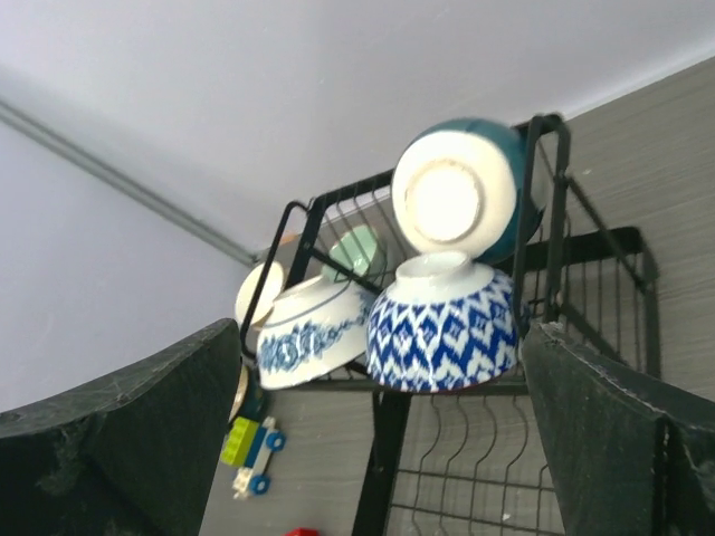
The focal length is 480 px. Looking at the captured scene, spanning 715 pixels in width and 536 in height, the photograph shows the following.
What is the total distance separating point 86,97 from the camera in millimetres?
802

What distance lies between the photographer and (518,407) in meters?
0.49

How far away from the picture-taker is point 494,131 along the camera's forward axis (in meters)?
0.32

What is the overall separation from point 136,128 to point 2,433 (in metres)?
0.89

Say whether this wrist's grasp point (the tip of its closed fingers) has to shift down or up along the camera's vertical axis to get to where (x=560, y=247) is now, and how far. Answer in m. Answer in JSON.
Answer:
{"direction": "up", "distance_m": 0.032}

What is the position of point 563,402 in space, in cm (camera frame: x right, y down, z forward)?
(4.9, 3.2, 11.2)

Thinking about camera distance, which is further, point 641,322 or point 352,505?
point 352,505

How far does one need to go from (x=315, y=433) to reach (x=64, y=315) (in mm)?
480

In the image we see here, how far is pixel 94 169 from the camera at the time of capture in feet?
3.01

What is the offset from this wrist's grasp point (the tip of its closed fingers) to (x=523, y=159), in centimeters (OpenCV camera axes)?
(10.1, -9.1, 15.9)

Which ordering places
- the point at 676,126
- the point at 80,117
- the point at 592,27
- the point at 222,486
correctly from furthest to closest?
the point at 80,117 > the point at 222,486 > the point at 592,27 > the point at 676,126

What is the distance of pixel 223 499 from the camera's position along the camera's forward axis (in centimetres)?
77.2

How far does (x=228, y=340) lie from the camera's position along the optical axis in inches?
5.48

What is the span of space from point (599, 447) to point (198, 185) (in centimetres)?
95.5

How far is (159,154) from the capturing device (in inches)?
35.32

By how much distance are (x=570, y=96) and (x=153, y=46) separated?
59.1 cm

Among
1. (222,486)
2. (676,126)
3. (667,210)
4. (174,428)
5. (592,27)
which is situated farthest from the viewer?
(222,486)

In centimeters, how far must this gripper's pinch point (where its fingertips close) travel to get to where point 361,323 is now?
20.3

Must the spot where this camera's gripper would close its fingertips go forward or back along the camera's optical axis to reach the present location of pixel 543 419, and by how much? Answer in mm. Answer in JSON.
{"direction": "back", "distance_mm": 22}

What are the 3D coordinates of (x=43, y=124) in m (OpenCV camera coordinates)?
(-0.540, -0.247, 0.868)

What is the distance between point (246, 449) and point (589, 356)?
2.248 feet

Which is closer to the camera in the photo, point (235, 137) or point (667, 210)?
point (667, 210)

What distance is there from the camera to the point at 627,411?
3.22 inches

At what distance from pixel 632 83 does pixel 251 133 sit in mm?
575

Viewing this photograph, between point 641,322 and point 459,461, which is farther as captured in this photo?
point 459,461

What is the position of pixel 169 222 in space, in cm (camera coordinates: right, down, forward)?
(-38.6, -9.3, 102.4)

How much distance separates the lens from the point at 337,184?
89.7 centimetres
